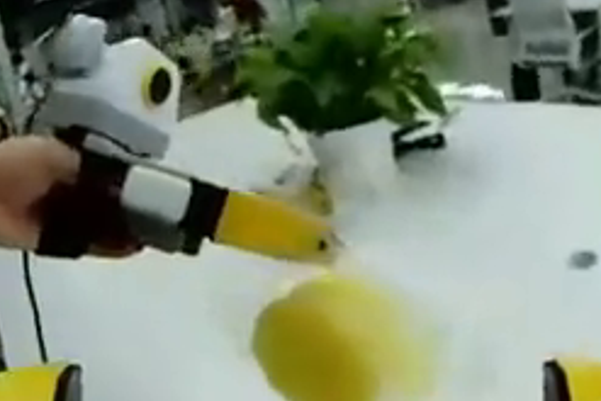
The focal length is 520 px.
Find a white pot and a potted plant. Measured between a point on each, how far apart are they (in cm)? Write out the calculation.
White pot: pixel (358, 166), depth ≈ 87.0 cm
Potted plant: pixel (346, 78), depth ≈ 81.4 cm
Offset in the image plane ≈ 14.4 cm
Depth offset = 87.0 - 81.4 = 5.6 cm
Straight-line distance = sqrt(offset in the image plane^2 + depth offset^2) = sqrt(14.4^2 + 5.6^2) = 15.5 cm
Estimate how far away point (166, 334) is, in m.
0.612
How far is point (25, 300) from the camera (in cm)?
77.4
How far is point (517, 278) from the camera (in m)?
0.556
